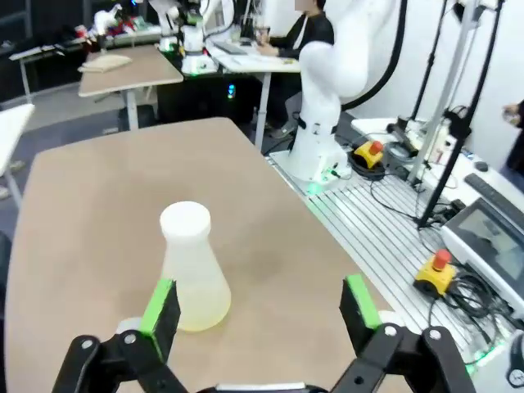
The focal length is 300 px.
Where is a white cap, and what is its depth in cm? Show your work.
Pixel: (184, 220)
Edge pixels: (160, 222), (210, 222)
Apparent size = 210 - 160 = 50 px
Physical size ≈ 5.1 cm
Distance from the camera = focal length * physical size / apparent size = 300 * 5.1 / 50 = 30.6 cm
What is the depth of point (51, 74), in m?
3.25
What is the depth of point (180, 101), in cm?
196.1
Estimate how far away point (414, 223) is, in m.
0.81
